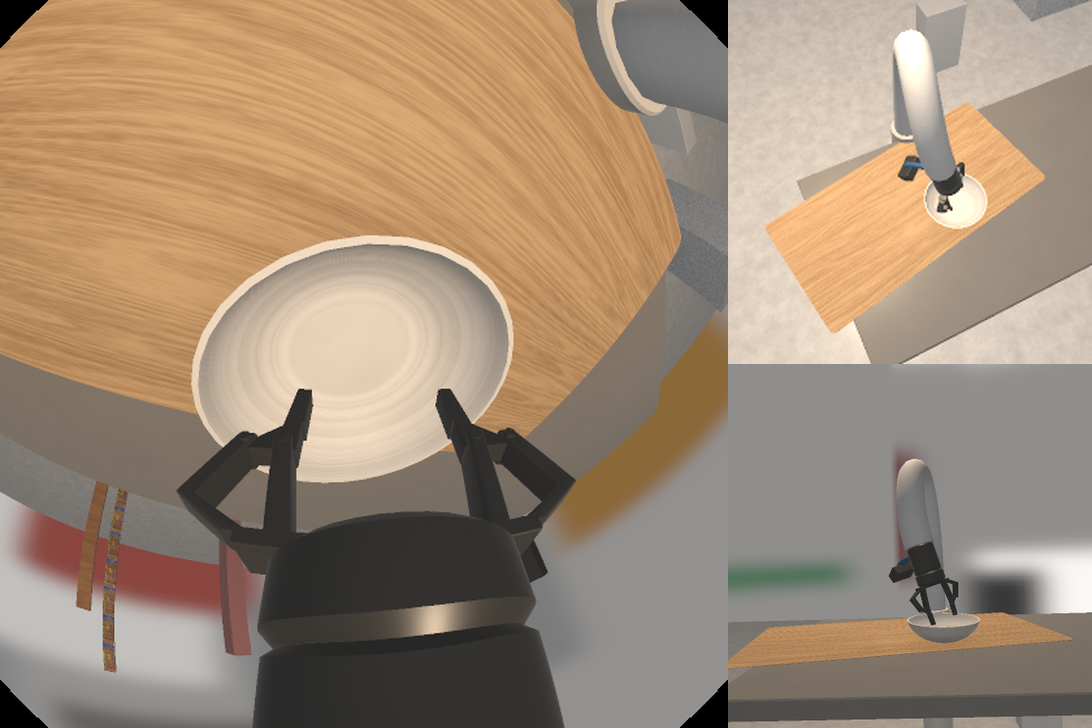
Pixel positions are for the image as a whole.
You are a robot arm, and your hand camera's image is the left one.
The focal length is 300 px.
Please state the horizontal and vertical adjustment that aligns the gripper's axis with the bowl located at (355,353).
-> Left: 0.9 cm and up: 0.8 cm
How far must the end effector move forward until its tips are level with the bowl located at (355,353)?
A. 2.4 cm
B. 3.4 cm
-> B.
